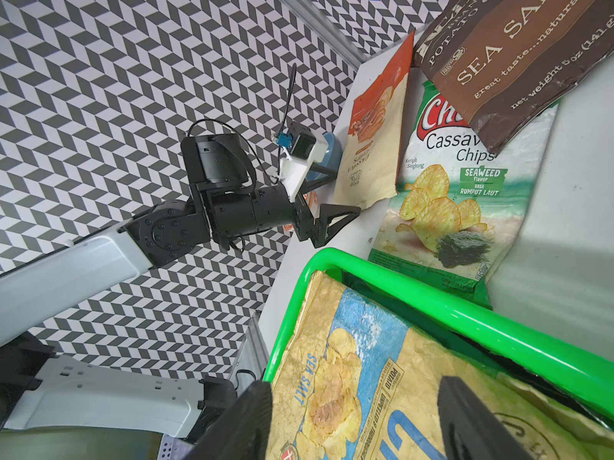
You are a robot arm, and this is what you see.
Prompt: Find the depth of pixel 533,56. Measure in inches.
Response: 9.0 inches or so.

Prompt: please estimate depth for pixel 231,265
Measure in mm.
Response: That's 700 millimeters.

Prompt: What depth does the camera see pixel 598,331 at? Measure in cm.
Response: Pixel 598,331 sits about 15.2 centimeters away.

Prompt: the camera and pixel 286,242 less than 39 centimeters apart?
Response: No

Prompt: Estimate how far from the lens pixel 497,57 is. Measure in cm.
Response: I'd say 25.6 centimeters.

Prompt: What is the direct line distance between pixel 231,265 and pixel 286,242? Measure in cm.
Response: ~15.5 centimeters

